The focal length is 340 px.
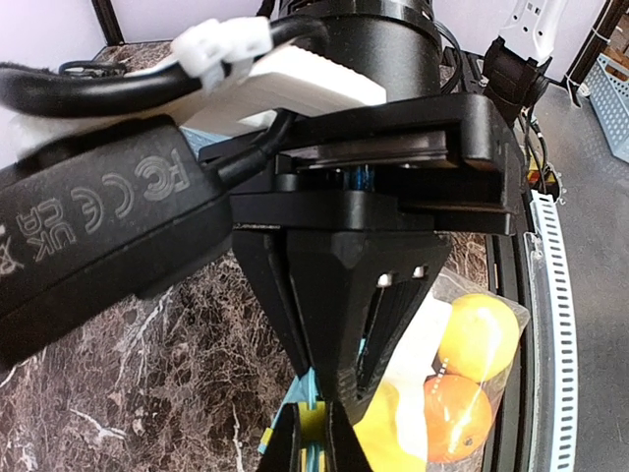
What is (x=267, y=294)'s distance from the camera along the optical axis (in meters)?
0.10

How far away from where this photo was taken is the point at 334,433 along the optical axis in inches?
2.86

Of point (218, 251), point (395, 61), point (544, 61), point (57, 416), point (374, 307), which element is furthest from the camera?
point (544, 61)

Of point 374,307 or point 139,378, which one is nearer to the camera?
point 374,307

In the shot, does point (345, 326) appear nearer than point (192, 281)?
Yes

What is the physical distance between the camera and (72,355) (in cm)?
28.2

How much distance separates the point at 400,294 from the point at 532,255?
0.33m

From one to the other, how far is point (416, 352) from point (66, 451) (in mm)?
351

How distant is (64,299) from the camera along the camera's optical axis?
0.04 m

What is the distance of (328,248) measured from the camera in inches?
2.94

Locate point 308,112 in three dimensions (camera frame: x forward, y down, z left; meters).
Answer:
(0.075, -0.029, 0.000)

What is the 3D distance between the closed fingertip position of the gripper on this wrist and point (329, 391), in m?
0.009

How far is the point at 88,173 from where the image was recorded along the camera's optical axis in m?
0.04

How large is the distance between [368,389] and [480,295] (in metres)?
0.18

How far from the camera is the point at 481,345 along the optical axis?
0.23 m

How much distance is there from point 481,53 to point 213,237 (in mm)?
718

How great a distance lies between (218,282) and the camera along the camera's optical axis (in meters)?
0.33

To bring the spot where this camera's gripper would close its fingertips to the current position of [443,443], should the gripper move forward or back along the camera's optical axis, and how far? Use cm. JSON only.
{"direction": "forward", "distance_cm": 10.8}

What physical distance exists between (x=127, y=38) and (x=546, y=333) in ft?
3.13

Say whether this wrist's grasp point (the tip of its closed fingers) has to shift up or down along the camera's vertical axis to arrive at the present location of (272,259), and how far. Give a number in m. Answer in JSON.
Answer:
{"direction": "up", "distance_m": 0.048}

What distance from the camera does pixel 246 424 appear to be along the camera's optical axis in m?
0.26

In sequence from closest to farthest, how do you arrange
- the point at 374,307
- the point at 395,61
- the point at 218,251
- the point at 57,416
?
the point at 218,251 → the point at 395,61 → the point at 374,307 → the point at 57,416

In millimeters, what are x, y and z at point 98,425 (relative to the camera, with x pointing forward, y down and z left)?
(252, 184, 204)

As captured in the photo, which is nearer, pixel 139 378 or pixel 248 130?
pixel 248 130

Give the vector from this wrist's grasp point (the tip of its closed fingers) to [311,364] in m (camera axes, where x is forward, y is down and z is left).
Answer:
(0.010, -0.014, 0.001)

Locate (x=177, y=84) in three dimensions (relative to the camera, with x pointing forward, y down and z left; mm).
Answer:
(39, -20, 17)
